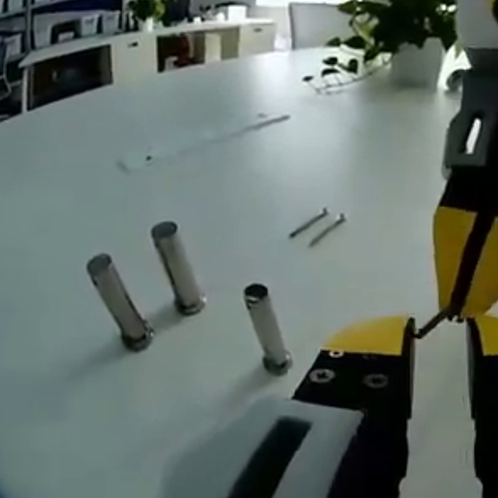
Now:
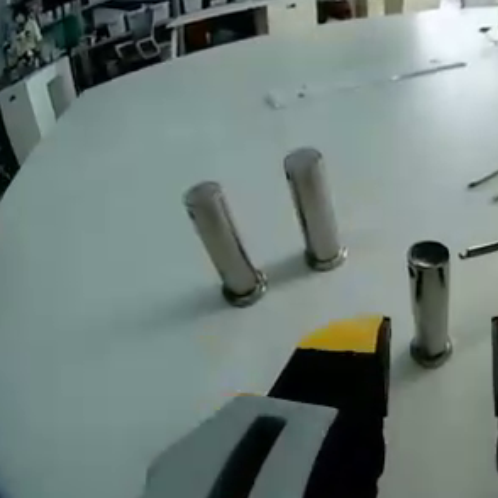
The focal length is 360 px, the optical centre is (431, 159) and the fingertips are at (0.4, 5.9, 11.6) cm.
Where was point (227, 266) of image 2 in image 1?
[124, 319]
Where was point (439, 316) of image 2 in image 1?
[273, 335]
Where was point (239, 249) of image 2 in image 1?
[130, 305]
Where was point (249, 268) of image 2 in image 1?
[139, 319]
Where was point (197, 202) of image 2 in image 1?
[97, 272]
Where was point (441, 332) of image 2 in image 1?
[279, 348]
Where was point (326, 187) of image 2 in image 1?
[184, 251]
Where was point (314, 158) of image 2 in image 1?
[172, 230]
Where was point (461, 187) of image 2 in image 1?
[286, 236]
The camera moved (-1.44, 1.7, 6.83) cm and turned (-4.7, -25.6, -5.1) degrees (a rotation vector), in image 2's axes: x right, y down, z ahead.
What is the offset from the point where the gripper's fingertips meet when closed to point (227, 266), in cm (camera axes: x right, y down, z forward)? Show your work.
Same point in image 1: (124, 319)
Lens distortion: too large to triangulate
Depth ≈ 14.8 cm
Right of the camera ≈ -9.8 cm
Down from the camera ≈ 5.2 cm
From the fingertips = (right, down, depth) − fingertips = (-9.8, 5.2, 14.8) − (0.4, 5.9, 11.6) = (-10.2, -0.7, 3.2) cm
Between the fingers? no
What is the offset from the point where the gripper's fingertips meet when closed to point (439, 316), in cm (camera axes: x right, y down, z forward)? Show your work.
Same point in image 1: (273, 335)
Lens distortion: too large to triangulate
Depth ≈ 12.3 cm
Right of the camera ≈ 0.3 cm
Down from the camera ≈ 5.7 cm
From the fingertips = (right, down, depth) − fingertips = (0.3, 5.7, 12.3) − (0.4, 5.9, 11.6) = (-0.1, -0.2, 0.7) cm
Between the fingers? maybe
